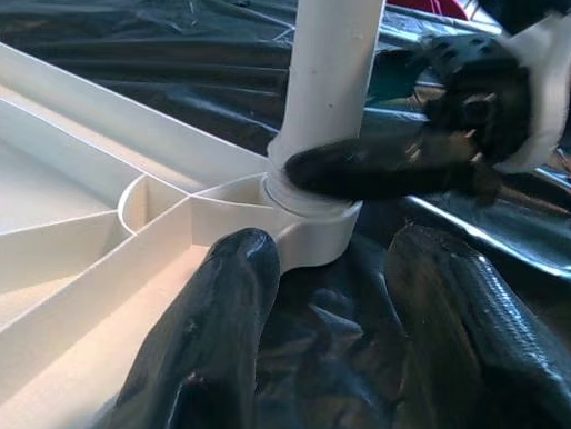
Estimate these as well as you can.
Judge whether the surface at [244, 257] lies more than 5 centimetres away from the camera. yes
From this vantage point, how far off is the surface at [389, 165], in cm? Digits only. 18.3
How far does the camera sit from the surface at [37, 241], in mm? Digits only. 200
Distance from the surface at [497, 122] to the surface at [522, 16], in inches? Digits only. 1.7
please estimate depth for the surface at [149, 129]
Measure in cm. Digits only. 28.5
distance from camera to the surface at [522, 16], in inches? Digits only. 7.0
